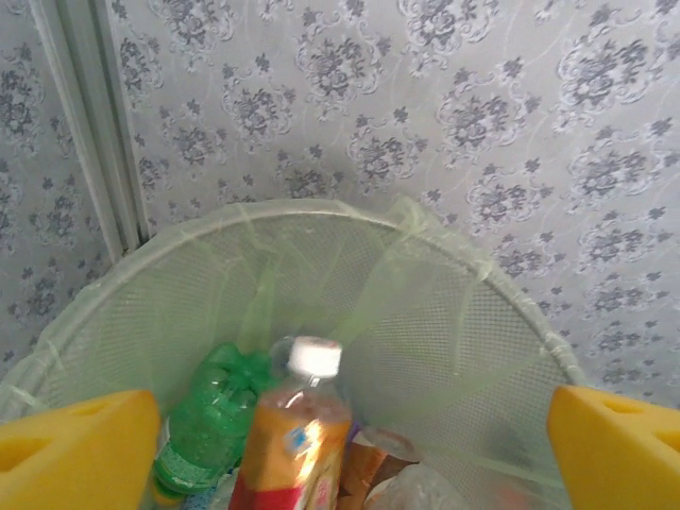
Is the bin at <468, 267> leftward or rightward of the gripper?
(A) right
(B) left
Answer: A
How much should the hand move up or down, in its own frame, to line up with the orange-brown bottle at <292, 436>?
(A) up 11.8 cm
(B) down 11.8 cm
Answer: B
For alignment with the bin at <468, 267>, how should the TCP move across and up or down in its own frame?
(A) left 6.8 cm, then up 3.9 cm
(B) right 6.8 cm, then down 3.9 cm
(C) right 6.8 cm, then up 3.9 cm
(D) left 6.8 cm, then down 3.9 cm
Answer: B
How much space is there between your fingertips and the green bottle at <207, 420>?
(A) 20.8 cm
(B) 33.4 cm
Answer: A
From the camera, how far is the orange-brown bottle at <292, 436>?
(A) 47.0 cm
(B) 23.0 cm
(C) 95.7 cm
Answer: B
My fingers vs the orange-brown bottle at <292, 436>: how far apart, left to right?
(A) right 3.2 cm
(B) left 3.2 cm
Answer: B
